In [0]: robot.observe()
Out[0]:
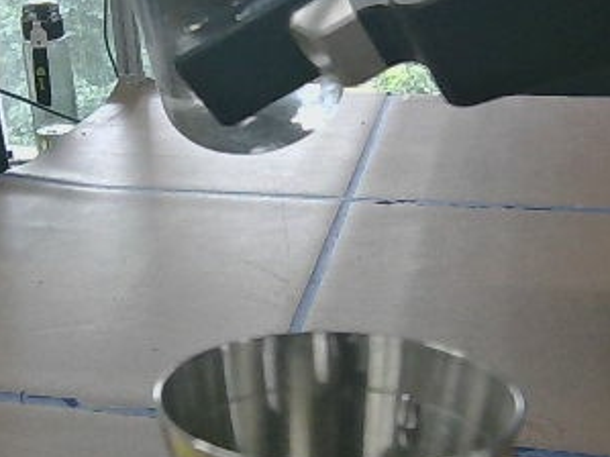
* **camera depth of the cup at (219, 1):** 20 centimetres
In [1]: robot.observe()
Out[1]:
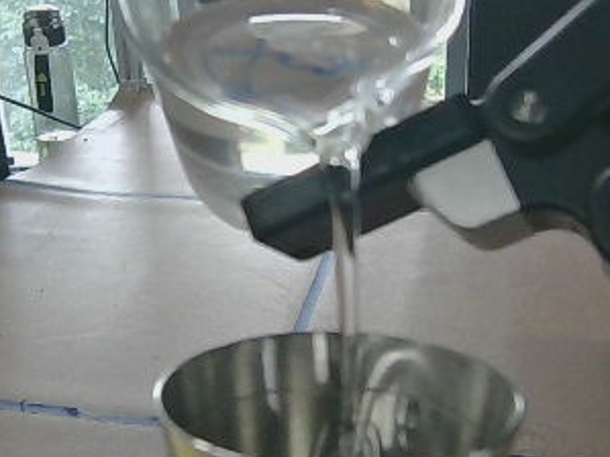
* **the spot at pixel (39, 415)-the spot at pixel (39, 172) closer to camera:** the spot at pixel (39, 415)
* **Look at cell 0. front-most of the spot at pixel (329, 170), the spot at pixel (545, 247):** the spot at pixel (545, 247)
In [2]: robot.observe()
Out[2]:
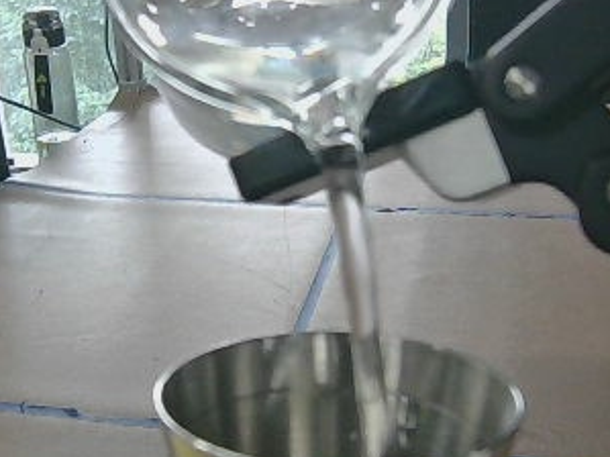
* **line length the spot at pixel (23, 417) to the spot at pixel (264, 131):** 56 centimetres
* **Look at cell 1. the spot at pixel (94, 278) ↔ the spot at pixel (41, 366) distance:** 15 centimetres
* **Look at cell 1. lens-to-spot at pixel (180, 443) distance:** 12 centimetres
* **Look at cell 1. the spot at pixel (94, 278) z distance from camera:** 86 centimetres
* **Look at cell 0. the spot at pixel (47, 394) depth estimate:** 68 centimetres
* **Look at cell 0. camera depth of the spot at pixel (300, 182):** 105 centimetres
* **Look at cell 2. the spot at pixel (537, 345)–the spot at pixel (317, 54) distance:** 63 centimetres
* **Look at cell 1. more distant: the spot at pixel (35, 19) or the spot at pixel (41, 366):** the spot at pixel (35, 19)
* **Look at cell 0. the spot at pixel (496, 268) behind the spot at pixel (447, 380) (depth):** 64 centimetres
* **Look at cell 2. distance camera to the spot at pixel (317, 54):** 14 centimetres
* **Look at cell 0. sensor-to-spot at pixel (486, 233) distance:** 91 centimetres
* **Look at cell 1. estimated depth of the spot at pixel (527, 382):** 68 centimetres
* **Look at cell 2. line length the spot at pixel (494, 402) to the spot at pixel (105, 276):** 72 centimetres
